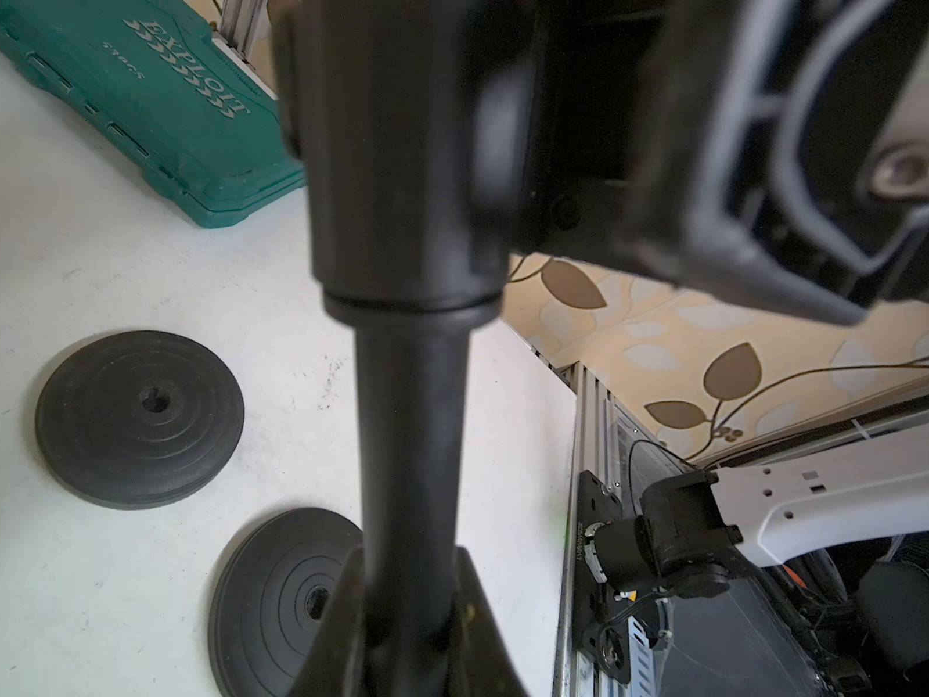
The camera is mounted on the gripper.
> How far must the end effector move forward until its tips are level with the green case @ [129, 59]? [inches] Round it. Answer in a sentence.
Moving straight along its axis, the tool tip reaches the level of the green case @ [129, 59] after 13 inches.
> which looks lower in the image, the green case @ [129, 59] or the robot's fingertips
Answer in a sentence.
In the image, the robot's fingertips appear lower than the green case @ [129, 59].
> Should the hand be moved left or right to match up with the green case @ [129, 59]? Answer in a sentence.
With respect to the fingers, the green case @ [129, 59] is located on the left.
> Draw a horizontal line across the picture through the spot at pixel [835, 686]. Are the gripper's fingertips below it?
No.
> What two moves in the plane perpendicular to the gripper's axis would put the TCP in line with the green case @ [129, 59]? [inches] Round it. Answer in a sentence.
To line the gripper up with the green case @ [129, 59] in its own frame, it should move 9 inches left and 6 inches up.
